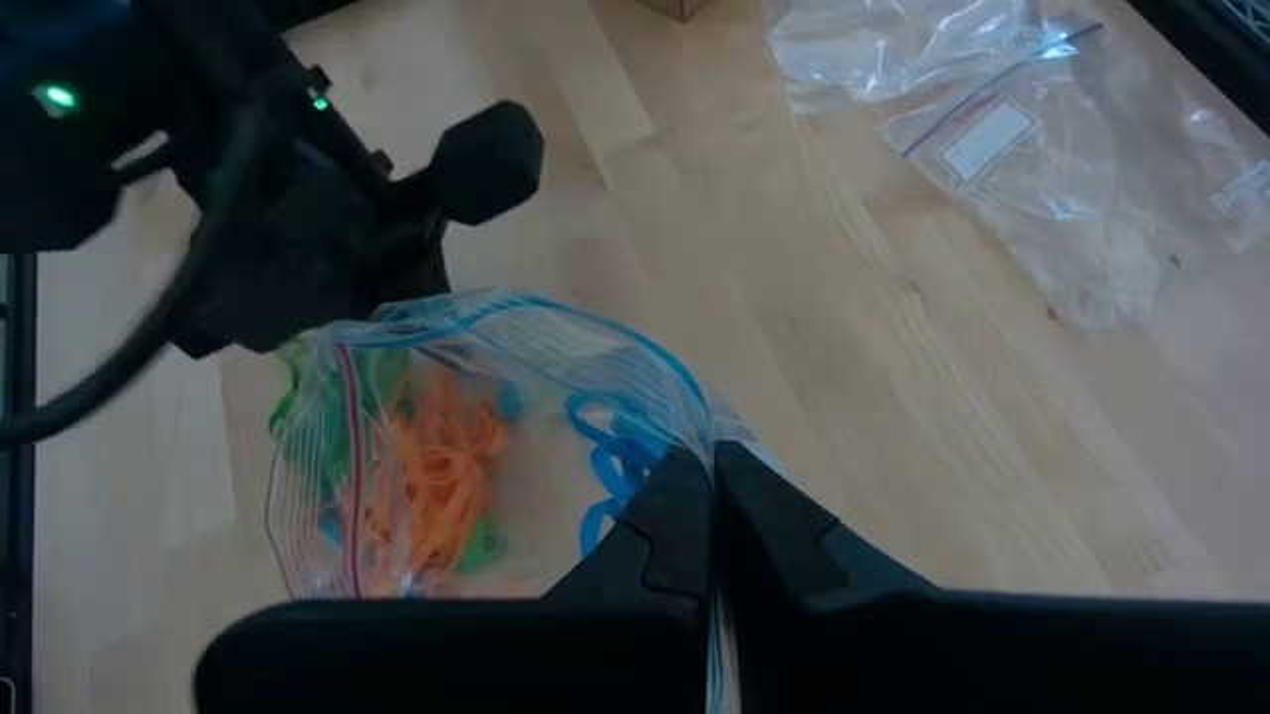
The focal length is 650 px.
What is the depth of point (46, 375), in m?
0.40
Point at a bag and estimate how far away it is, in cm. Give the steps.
Position in the image: (1114, 177)
Edges: (1007, 68), (1199, 264)
Size in pixels = sqrt((1199 - 1007)^2 + (264 - 68)^2) = 274 px
Real size: about 15.0 cm
Distance = focal length * real size / size in pixels = 650 * 15.0 / 274 = 35.6 cm
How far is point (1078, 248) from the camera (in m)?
0.34
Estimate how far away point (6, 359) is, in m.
0.40
